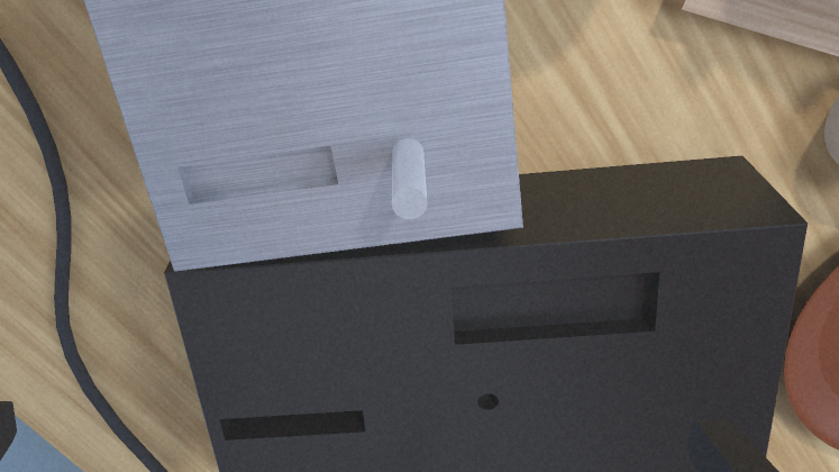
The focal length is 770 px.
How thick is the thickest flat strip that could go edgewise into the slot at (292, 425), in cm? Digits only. 1.1
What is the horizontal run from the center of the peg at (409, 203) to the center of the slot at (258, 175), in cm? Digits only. 4.4
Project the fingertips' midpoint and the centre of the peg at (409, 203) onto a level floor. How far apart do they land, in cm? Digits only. 1.0
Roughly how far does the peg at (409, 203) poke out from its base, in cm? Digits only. 3.1
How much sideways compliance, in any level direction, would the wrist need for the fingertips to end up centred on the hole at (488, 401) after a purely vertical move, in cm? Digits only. 11.4
